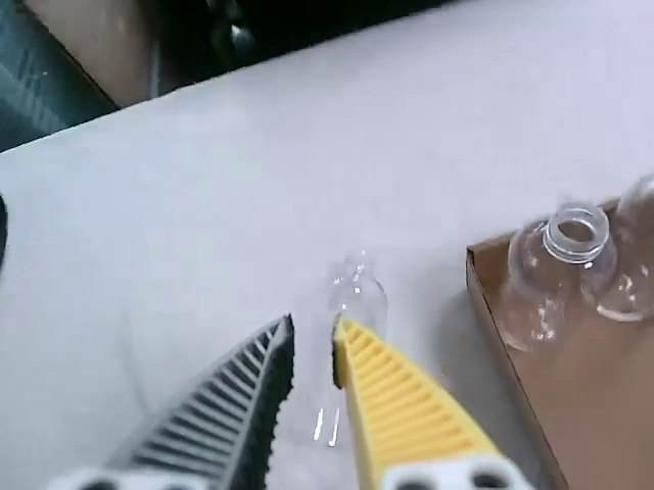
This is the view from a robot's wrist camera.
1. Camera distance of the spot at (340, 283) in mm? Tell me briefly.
From where the picture was taken, the spot at (340, 283) is about 316 mm away.
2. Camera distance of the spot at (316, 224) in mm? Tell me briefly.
From where the picture was taken, the spot at (316, 224) is about 346 mm away.
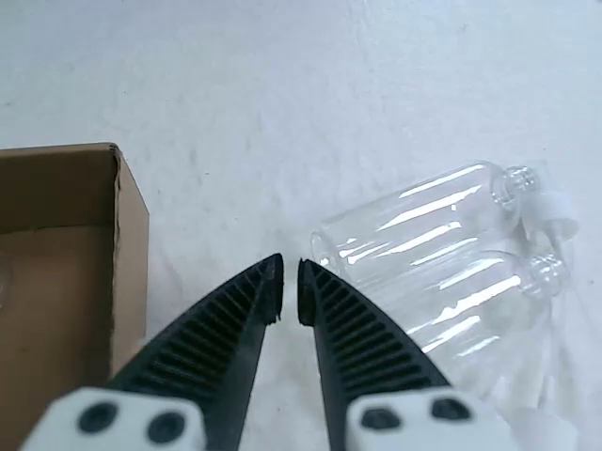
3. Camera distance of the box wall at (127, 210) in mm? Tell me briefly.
From where the picture was taken, the box wall at (127, 210) is about 175 mm away.
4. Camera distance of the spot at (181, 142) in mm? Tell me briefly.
From where the picture was taken, the spot at (181, 142) is about 246 mm away.
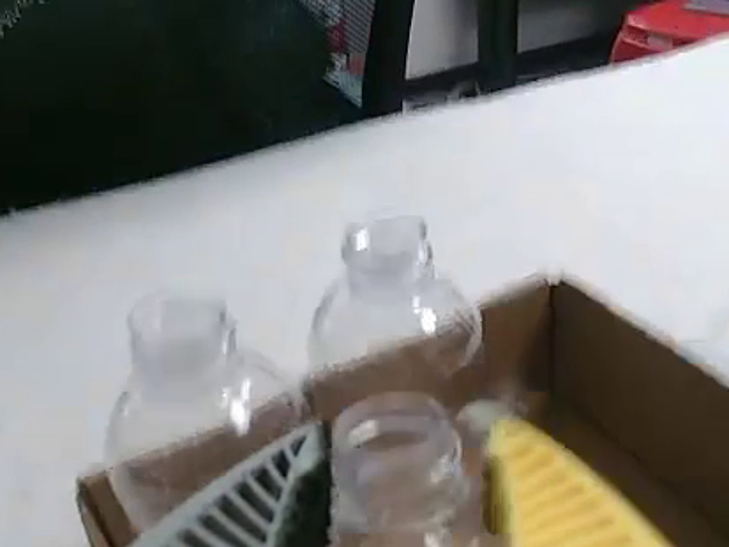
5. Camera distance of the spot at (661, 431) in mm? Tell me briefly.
From where the picture was taken, the spot at (661, 431) is about 263 mm away.
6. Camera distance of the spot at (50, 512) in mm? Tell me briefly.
From where the picture was taken, the spot at (50, 512) is about 293 mm away.
